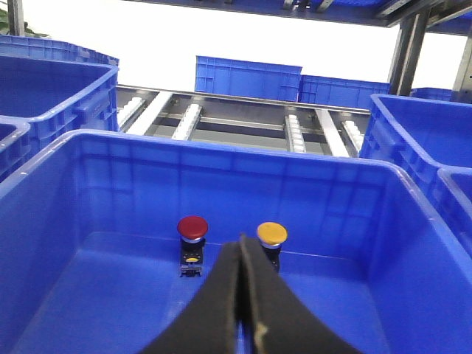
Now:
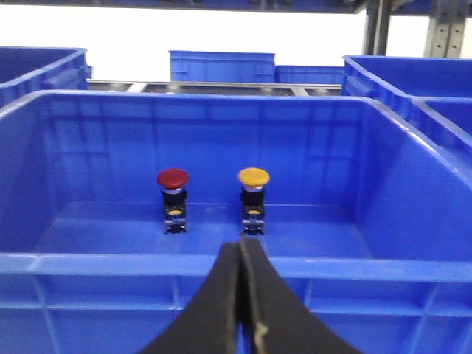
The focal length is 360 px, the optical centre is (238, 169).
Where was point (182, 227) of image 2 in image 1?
[197, 272]
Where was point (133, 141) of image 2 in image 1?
[157, 183]
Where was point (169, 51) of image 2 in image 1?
[197, 56]
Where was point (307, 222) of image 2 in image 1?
[320, 276]
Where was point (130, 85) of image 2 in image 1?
[156, 93]
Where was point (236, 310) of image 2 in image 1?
on the gripper
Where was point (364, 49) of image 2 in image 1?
[393, 65]
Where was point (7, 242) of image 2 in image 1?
[34, 282]
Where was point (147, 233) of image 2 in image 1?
[163, 274]
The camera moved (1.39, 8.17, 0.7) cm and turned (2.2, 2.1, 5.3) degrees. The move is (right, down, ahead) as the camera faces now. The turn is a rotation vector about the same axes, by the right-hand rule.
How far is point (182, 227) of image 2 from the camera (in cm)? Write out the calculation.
In image 1: (197, 272)
Lens distortion: small
Corrected for the turn = (197, 272) rotated by (-2.2, -2.1, -5.3) degrees = (194, 292)
Shift in y = 292 - 227 = 65 px
Pixels from centre = 292 - 169 = 123 px
Depth = (focal length × move down - pixels from centre × move ahead) / shift = (360 × 8.17 - 123 × 0.7) / 65 = (2941.2 - 86.1) / 65 = 2855.1 / 65 = 43.9 cm
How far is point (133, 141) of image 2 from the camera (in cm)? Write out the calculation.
In image 1: (157, 183)
Lens distortion: small
Corrected for the turn = (157, 183) rotated by (-2.2, -2.1, -5.3) degrees = (145, 205)
Shift in y = 205 - 141 = 64 px
Pixels from centre = 205 - 169 = 36 px
Depth = (focal length × move down - pixels from centre × move ahead) / shift = (360 × 8.17 - 36 × 0.7) / 64 = (2941.2 - 25.2) / 64 = 2916 / 64 = 45.6 cm
